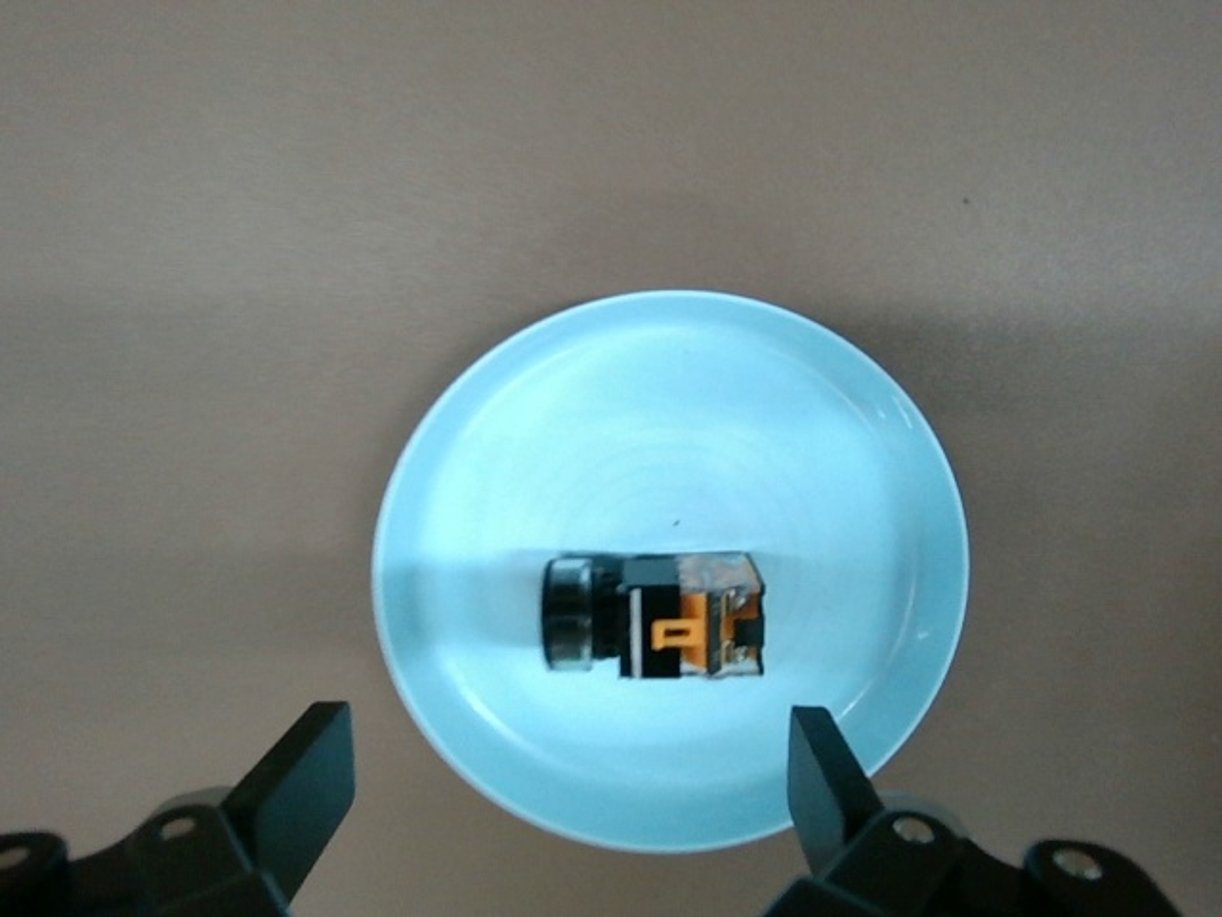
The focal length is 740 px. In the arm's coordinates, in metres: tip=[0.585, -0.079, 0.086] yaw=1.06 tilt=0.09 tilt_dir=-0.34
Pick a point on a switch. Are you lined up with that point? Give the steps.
Switch: pixel (659, 616)
Spot straight below the gripper: (579, 639)
Offset right in the image ≈ 0.024 m
Offset up in the image ≈ 0.009 m
Image right, in the arm's axes = (cos(yaw), sin(yaw)) = (cos(1.06), sin(1.06)) = (0.489, 0.872)
Image up, in the arm's axes = (-sin(yaw), cos(yaw)) = (-0.872, 0.489)
Move = offset right × image right + offset up × image up = 0.024 × (0.489, 0.872) + 0.009 × (-0.872, 0.489) = (0.004, 0.025) m
Target = tip + move = (0.585, -0.079) + (0.004, 0.025) = (0.589, -0.054) m
Distance to move = √(0.004² + 0.025²) = 0.025 m
Lined up (within 0.02 m)? 0.025 ≥ 0.02, so no
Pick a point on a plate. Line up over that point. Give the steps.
Plate: pixel (669, 383)
Spot straight below the gripper: (579, 639)
Offset right in the image ≈ 0.029 m
Offset up in the image ≈ 0.075 m
Image right, in the arm's axes = (cos(yaw), sin(yaw)) = (cos(1.06), sin(1.06)) = (0.489, 0.872)
Image up, in the arm's axes = (-sin(yaw), cos(yaw)) = (-0.872, 0.489)
Move = offset right × image right + offset up × image up = 0.029 × (0.489, 0.872) + 0.075 × (-0.872, 0.489) = (-0.051, 0.062) m
Target = tip + move = (0.585, -0.079) + (-0.051, 0.062) = (0.534, -0.017) m
Distance to move = √((-0.051)² + 0.062²) = 0.080 m
Lined up before the move (within 0.02 m)? 0.080 ≥ 0.02, so no
